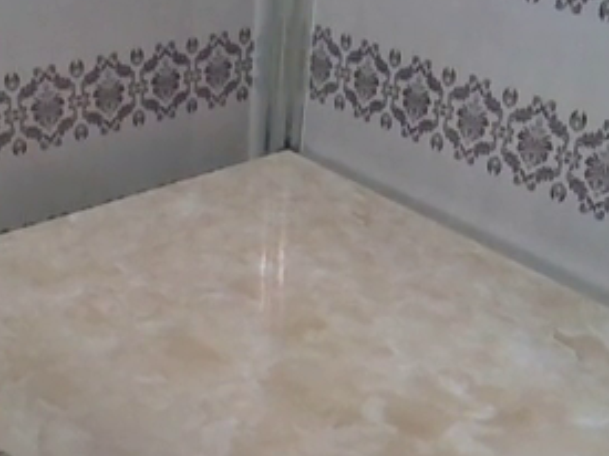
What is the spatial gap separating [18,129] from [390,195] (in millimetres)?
332

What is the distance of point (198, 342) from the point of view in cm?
56.2

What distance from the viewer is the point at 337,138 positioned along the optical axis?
0.872 m

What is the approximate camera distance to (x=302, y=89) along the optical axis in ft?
2.918

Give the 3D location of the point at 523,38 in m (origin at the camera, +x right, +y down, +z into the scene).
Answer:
(0.158, -0.136, 0.697)

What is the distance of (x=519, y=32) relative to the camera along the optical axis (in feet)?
2.296

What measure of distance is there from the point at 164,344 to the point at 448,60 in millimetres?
350

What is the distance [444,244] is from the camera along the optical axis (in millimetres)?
706

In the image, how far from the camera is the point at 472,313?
24.41 inches

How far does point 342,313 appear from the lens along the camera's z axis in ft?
1.987

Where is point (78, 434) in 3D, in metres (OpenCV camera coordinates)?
(-0.127, 0.116, 0.471)

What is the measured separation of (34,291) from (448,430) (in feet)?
0.988

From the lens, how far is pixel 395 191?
2.692 ft

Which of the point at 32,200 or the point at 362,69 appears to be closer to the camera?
the point at 32,200

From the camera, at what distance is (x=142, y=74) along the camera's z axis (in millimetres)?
795

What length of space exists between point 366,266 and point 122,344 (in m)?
0.204

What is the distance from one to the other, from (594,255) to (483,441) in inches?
9.67

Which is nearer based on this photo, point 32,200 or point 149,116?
point 32,200

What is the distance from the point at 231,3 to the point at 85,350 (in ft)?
1.340

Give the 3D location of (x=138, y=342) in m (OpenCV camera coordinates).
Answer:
(-0.108, 0.074, 0.557)
